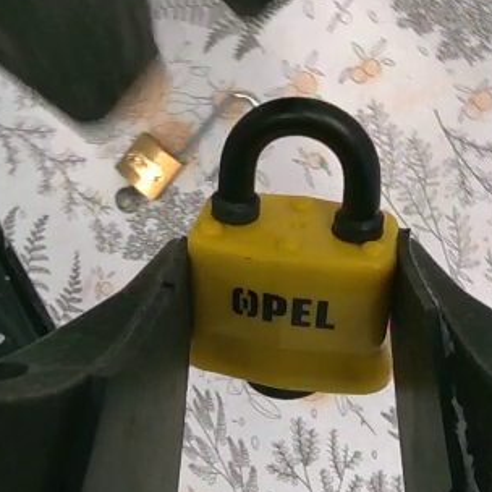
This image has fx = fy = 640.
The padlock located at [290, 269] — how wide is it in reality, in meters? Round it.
approx. 0.04 meters

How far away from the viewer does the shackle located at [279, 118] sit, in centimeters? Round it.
approx. 12 centimeters

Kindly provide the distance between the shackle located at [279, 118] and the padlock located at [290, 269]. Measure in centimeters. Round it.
approx. 3 centimeters

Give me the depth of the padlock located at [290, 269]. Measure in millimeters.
approx. 127 millimeters

